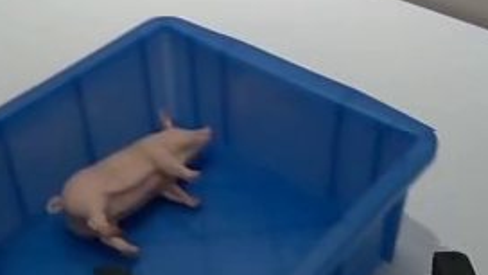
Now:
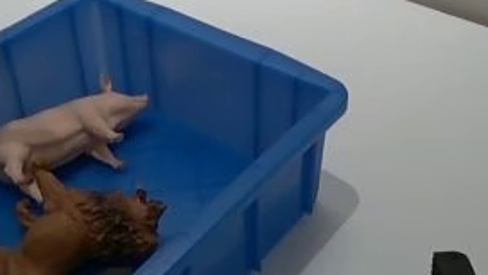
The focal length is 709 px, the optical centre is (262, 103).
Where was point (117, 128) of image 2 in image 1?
[188, 165]
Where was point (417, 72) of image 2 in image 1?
out of view
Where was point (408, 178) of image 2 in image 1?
out of view
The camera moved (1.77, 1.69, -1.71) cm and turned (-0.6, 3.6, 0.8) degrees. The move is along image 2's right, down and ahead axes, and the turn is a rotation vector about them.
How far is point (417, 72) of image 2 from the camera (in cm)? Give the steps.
In image 1: out of view, so can't triangulate
Estimated depth: about 47.4 cm
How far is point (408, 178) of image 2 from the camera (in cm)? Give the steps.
In image 1: out of view, so can't triangulate
Estimated depth: about 39.5 cm
